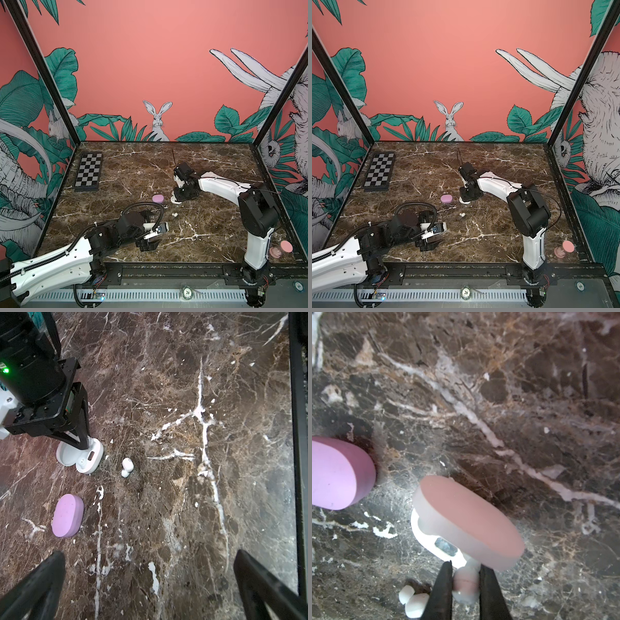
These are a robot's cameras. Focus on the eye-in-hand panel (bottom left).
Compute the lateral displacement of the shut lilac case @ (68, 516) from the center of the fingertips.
Left 11.5 cm.
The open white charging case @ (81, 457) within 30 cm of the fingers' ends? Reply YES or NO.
YES.
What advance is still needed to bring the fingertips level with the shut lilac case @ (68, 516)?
~13.5 cm.
